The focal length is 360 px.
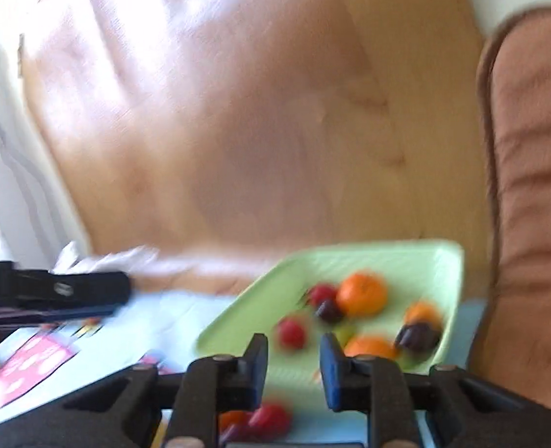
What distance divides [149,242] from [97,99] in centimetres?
24.3

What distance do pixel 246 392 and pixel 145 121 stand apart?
1.389 ft

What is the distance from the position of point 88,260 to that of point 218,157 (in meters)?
0.300

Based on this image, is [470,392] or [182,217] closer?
[470,392]

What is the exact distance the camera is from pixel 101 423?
5.9 centimetres

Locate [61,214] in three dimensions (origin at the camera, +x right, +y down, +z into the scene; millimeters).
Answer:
(-500, -33, 752)

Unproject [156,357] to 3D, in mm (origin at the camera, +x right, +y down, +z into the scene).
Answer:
(-123, 133, 342)

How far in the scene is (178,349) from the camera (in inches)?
13.60

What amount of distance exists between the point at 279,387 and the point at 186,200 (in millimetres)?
321

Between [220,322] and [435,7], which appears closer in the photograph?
[435,7]

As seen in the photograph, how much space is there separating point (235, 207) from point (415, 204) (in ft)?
0.678

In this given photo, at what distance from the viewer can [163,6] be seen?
0.338 m

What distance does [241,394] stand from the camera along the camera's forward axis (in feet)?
0.294

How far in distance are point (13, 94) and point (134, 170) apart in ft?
1.624

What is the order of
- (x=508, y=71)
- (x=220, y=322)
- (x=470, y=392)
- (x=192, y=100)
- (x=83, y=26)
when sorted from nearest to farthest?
1. (x=470, y=392)
2. (x=508, y=71)
3. (x=220, y=322)
4. (x=192, y=100)
5. (x=83, y=26)

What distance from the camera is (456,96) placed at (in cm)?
24.2

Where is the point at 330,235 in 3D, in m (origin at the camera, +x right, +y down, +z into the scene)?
(0.056, 0.012, 0.375)

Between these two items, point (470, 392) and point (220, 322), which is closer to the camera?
point (470, 392)

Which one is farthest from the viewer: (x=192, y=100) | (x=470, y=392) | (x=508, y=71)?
(x=192, y=100)

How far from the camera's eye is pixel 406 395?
72 millimetres

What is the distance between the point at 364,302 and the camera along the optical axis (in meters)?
0.290

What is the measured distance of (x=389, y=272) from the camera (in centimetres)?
30.1

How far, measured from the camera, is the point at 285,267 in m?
0.349
